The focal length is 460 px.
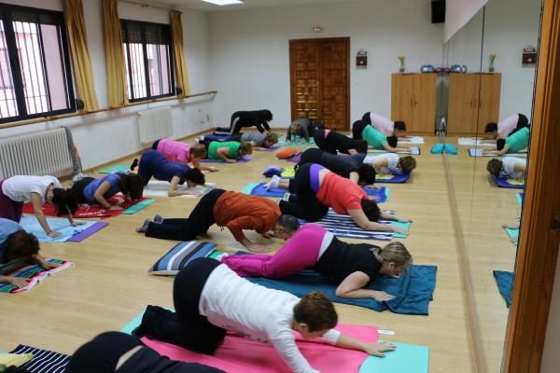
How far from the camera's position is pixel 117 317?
9.71 ft

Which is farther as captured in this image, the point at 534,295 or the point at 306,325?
the point at 306,325

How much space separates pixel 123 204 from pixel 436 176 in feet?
13.1

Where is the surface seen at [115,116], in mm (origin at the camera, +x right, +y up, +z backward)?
(-2778, 1188, -7699)

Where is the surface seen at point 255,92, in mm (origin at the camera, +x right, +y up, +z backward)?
(-585, 2220, -10805)

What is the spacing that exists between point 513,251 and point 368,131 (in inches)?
228

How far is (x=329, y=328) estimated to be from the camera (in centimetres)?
207

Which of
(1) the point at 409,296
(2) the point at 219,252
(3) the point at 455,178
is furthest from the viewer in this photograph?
(3) the point at 455,178

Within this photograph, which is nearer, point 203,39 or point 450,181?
point 450,181

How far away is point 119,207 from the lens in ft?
16.9

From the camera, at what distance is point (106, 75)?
745cm

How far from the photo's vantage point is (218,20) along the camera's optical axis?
422 inches

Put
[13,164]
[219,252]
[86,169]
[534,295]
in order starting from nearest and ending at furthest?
[534,295] → [219,252] → [13,164] → [86,169]

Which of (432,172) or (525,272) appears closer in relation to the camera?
(525,272)

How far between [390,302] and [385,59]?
7721 mm

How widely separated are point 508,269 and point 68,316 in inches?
104

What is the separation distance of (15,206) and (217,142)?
379 centimetres

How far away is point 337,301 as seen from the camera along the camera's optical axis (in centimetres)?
304

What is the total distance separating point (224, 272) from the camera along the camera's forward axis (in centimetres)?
234

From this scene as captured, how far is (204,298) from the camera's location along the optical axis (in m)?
2.28

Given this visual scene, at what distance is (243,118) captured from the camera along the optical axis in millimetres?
9078

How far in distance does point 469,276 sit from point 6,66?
5892mm

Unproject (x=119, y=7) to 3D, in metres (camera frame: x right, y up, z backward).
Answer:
(-2.71, 3.01, -7.68)
